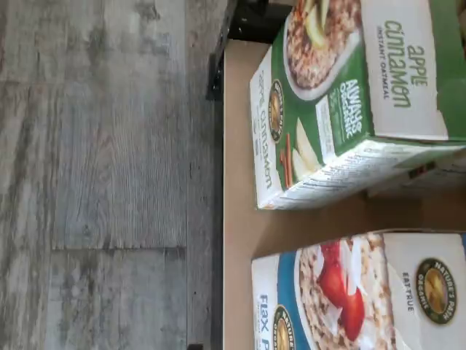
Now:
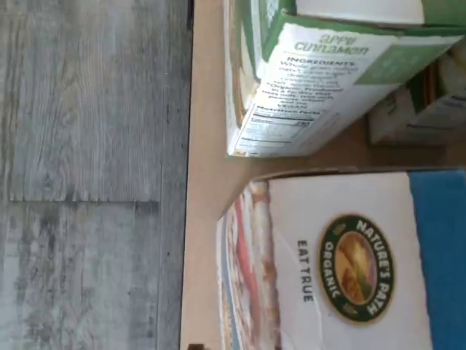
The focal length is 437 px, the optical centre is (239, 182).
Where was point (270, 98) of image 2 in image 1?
[325, 174]
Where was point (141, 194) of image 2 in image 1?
[169, 240]
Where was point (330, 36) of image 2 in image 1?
[391, 146]
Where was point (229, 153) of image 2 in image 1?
[260, 207]
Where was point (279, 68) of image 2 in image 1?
[345, 160]
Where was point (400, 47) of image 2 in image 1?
[430, 151]
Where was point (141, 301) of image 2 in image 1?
[172, 336]
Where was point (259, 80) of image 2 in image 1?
[324, 165]
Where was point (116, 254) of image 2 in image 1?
[149, 295]
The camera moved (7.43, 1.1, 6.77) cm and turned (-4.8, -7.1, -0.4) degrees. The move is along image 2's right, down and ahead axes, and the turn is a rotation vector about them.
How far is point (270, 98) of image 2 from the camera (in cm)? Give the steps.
In image 1: (325, 174)
Lens distortion: small
With the camera's turn undone = (325, 174) rotated by (4.8, 7.1, 0.4) degrees = (384, 137)
Disparity in x = 384 − 270 = 114 px
Pixels from centre = 384 − 239 = 145 px
Depth = (focal length × move right − pixels from centre × move ahead) / disparity = (437 × 7.43 − 145 × 6.77) / 114 = (3246.91 − 981.65) / 114 = 2265.26 / 114 = 19.9 cm
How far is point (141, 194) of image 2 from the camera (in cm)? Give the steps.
In image 1: (169, 240)
Lens distortion: small
With the camera's turn undone = (169, 240) rotated by (4.8, 7.1, 0.4) degrees = (224, 202)
Disparity in x = 224 − 141 = 83 px
Pixels from centre = 224 − 239 = -15 px
Depth = (focal length × move right − pixels from centre × move ahead) / disparity = (437 × 7.43 − (-15) × 6.77) / 83 = (3246.91 − (-101.55)) / 83 = 3348.46 / 83 = 40.3 cm
